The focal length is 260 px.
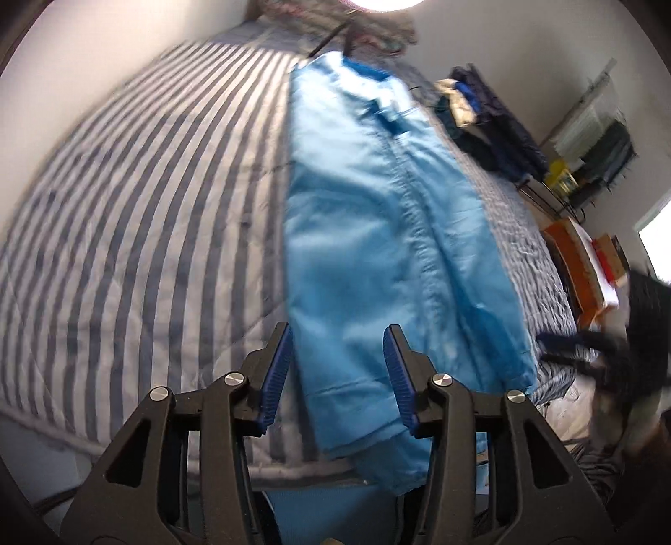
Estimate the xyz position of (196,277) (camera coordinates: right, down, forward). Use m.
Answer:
(-0.098, 0.009, 0.164)

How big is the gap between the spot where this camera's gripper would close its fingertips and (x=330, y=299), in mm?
51

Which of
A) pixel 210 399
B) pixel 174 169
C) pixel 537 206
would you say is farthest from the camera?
pixel 537 206

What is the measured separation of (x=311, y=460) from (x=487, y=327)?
187mm

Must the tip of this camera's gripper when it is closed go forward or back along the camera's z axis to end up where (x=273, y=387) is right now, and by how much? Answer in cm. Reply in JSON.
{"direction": "back", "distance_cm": 5.0}

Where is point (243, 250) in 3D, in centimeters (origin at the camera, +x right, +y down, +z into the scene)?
(-7.0, -1.2, 19.0)

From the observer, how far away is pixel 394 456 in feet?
0.43

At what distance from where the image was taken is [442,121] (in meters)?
0.60

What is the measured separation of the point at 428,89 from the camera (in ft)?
3.04

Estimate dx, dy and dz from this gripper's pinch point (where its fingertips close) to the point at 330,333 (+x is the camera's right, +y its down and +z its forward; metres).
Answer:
(-0.003, 0.010, 0.036)

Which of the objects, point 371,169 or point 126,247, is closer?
point 126,247

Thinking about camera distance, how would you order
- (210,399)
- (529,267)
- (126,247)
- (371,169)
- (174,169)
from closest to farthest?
(210,399), (126,247), (174,169), (371,169), (529,267)

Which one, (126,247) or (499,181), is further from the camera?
(499,181)

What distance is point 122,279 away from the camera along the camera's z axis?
0.449ft

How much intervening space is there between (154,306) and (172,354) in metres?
0.04

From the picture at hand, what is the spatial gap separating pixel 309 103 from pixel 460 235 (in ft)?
0.90

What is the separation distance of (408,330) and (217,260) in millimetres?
153

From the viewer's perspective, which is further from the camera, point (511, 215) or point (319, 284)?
point (511, 215)

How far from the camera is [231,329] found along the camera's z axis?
0.16 m

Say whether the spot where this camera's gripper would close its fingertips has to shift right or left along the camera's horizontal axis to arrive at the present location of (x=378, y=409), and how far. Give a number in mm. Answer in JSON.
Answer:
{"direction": "right", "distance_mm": 27}

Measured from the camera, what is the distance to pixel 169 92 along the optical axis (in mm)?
250

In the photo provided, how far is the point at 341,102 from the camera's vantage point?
35.7 cm

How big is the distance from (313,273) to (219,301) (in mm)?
69

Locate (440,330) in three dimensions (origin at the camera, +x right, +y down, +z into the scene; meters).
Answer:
(0.089, 0.055, 0.202)

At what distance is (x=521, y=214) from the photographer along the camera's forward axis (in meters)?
0.51

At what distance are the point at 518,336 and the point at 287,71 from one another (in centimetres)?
58.7

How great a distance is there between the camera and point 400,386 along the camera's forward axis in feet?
0.28
